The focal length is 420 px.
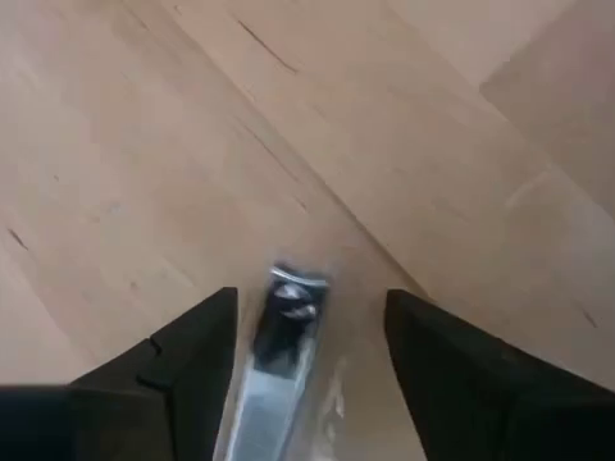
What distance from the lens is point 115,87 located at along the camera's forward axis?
0.130 metres

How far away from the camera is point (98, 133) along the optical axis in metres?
0.130

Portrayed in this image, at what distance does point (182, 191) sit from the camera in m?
0.125

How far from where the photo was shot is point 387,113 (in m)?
0.117

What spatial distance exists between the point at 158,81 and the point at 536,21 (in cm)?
10.8

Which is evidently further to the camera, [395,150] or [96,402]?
[395,150]

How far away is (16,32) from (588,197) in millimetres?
184

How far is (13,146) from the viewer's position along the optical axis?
0.135 metres

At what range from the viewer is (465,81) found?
115mm

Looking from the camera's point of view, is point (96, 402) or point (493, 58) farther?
point (493, 58)

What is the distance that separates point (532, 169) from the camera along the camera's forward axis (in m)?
0.111

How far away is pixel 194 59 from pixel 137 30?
23mm

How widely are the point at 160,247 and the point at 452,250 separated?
0.084 metres

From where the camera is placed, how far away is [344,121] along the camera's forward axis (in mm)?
119

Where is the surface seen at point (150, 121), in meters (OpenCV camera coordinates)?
(-0.049, -0.034, 0.128)

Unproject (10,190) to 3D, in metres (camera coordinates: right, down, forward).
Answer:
(-0.101, -0.014, 0.134)

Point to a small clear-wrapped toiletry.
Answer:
[287, 319]
